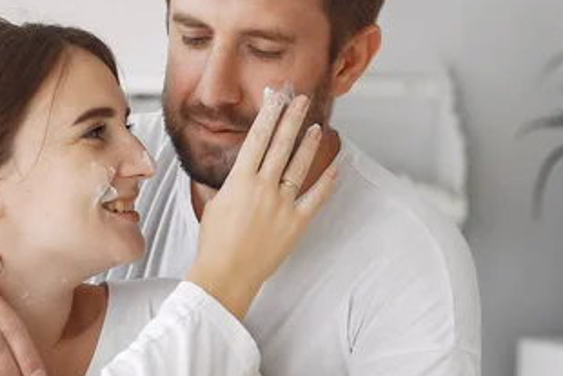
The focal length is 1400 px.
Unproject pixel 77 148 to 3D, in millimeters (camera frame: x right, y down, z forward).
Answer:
(-200, -39, 1372)

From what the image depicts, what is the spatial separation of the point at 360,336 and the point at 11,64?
19.0 inches

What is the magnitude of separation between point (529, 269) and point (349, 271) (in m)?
2.21

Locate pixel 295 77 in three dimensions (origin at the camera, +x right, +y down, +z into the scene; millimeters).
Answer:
(15, -124, 1581)

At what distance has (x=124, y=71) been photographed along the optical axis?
3021 mm

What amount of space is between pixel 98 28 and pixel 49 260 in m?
1.70

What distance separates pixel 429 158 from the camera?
356 centimetres

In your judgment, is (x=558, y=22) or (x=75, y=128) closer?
(x=75, y=128)

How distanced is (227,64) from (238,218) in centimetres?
27

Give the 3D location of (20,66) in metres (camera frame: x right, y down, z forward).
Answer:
(-0.25, -0.12, 1.36)

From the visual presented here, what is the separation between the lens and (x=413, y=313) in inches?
59.1

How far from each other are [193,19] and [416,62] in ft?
6.70

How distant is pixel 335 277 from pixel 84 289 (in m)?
0.28

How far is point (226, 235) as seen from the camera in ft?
4.27

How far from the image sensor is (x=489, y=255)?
3.63 metres

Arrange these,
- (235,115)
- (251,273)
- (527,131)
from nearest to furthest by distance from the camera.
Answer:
1. (251,273)
2. (235,115)
3. (527,131)

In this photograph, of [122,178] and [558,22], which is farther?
[558,22]

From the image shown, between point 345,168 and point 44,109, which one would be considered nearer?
point 44,109

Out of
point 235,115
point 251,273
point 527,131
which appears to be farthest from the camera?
point 527,131

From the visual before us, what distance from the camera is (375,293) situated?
5.01ft

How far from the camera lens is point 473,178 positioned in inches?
142

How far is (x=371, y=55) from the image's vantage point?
174 cm

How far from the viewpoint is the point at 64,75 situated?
1.39m
